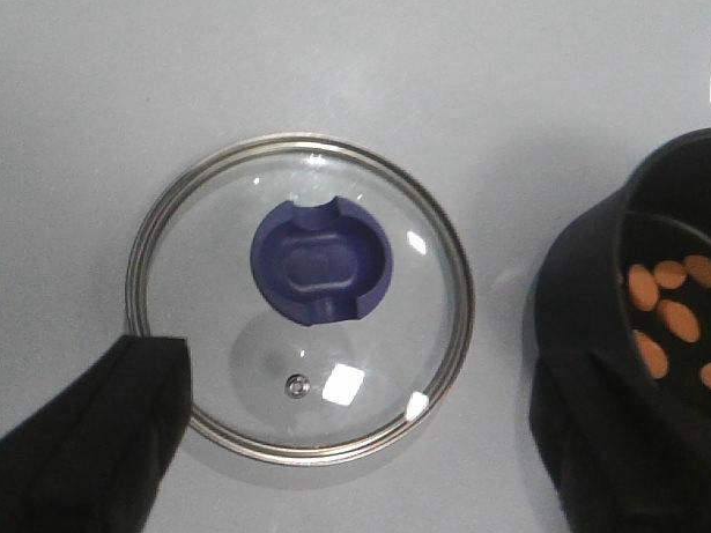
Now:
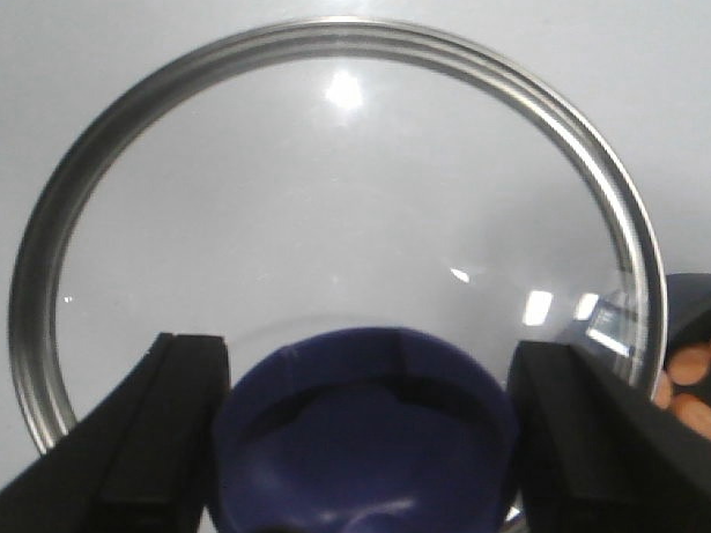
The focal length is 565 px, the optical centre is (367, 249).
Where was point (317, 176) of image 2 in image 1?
[386, 85]
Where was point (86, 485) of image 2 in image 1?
on the gripper
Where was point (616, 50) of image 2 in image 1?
[607, 51]
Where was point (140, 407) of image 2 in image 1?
on the gripper
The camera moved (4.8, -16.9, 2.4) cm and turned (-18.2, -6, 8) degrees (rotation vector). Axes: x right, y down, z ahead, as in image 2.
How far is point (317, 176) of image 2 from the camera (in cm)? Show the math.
Match in image 1: (386, 85)
Lens distortion: small
Corrected for the turn = (386, 85) rotated by (18.2, 6, -8) degrees = (413, -145)
Disparity in y = -145 − 176 = -321 px
Pixels from centre = -145 − 249 = -394 px
Depth = (focal length × move down − pixels from centre × move ahead) / disparity = (565 × (-16.9) − (-394) × 2.4) / (-321) = (-9548.5 − (-945.6)) / (-321) = -8602.9 / (-321) = 26.8 cm
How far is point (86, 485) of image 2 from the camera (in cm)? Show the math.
Match in image 1: it moves with the camera, so can't triangulate
Depth ≈ 7.2 cm
